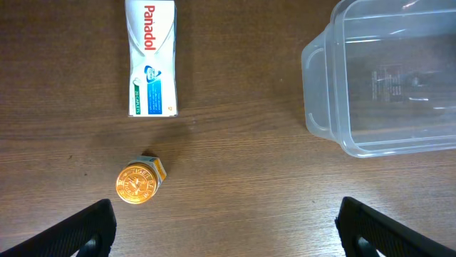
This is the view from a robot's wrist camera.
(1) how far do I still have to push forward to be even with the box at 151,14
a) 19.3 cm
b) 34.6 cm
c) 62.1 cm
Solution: a
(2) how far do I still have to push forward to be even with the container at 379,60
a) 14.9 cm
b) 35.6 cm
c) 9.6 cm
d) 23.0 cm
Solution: d
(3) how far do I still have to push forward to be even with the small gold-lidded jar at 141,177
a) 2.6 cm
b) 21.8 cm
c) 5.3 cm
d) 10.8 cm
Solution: d
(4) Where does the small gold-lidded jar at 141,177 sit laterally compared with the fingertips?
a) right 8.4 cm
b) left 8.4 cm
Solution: b
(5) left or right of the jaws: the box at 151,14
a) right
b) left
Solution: b
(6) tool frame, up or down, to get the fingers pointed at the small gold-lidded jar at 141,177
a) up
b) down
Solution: b
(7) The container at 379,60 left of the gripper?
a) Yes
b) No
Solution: b
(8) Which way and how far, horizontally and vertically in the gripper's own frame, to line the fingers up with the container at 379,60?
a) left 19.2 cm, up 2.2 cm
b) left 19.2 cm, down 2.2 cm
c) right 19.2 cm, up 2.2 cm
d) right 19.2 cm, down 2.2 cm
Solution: c
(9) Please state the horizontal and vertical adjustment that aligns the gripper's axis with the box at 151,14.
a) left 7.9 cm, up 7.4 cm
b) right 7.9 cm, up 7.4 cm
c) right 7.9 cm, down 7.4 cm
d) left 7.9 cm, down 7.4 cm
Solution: a
